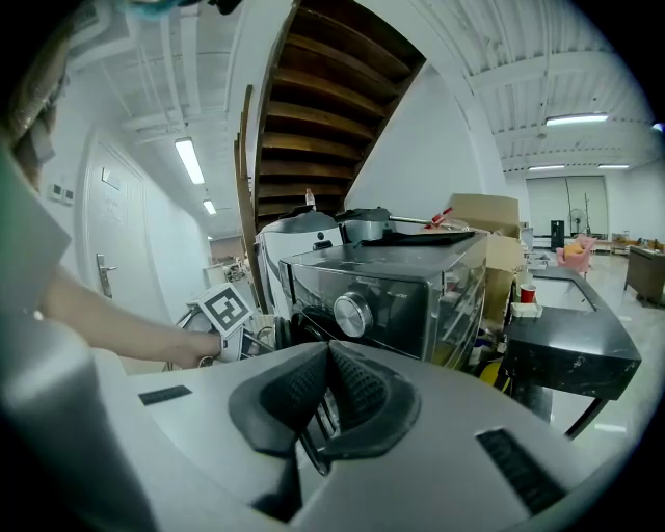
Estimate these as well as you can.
What distance is the surface at (350, 208) from the camera at? Tell me briefly.

It's roughly 2.08m from the lens.

If I drew a straight line from the surface at (187, 268) to the surface at (363, 336), how long would it be? Tell me briefly.

My estimate is 3.60m.

Which is nearer in depth, the surface at (245, 318) or the machine at (384, 296)? Tell me briefly.

The machine at (384, 296) sits closer.

